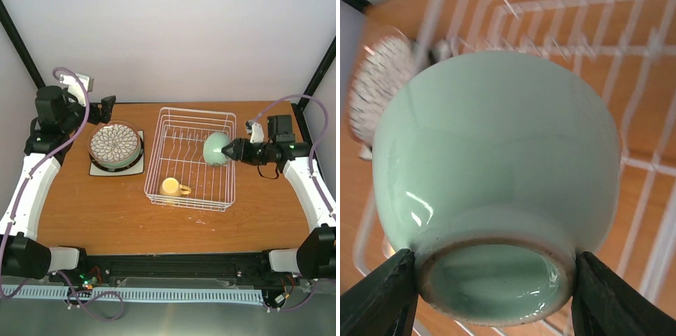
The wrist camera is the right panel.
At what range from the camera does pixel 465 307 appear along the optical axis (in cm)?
9.6

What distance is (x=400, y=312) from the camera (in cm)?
7.9

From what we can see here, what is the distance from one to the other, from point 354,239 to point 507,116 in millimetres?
582

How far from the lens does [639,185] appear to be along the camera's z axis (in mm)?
273

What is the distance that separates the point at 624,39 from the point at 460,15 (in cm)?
29.8

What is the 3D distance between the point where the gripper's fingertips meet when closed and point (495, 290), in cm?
1.3

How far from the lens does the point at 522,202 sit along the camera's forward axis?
0.280 ft

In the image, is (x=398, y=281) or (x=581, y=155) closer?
(x=398, y=281)

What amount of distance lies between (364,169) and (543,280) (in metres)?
0.576

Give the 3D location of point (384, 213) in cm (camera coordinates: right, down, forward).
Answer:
(-4.6, 1.7, 9.8)

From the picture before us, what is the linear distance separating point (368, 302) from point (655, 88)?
30.3 centimetres

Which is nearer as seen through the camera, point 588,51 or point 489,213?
point 489,213

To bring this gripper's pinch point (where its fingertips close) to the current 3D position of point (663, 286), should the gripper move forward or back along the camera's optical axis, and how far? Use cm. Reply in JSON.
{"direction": "forward", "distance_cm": 15.3}

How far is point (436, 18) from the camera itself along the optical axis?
20.17 inches

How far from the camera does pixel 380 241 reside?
49.4cm

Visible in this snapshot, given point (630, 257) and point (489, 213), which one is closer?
point (489, 213)

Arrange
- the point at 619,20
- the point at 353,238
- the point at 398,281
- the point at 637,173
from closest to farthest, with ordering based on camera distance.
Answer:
the point at 398,281
the point at 637,173
the point at 619,20
the point at 353,238

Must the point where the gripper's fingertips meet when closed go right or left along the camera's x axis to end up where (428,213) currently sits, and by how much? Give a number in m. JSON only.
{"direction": "left", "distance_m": 0.020}

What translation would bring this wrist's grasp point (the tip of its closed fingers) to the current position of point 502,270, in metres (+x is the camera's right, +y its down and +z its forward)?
(0.003, 0.004, 0.002)

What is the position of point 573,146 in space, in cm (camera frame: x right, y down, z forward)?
(2.2, -0.7, 9.3)

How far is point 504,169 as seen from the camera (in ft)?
0.280

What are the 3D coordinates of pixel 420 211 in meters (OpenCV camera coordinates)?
(-0.028, 0.014, 0.086)

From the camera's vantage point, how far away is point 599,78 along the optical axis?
313 mm

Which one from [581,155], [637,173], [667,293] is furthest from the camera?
[637,173]

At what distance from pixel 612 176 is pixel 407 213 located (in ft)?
0.246

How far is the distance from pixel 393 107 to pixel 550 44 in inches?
12.06

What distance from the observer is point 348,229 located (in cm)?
56.8
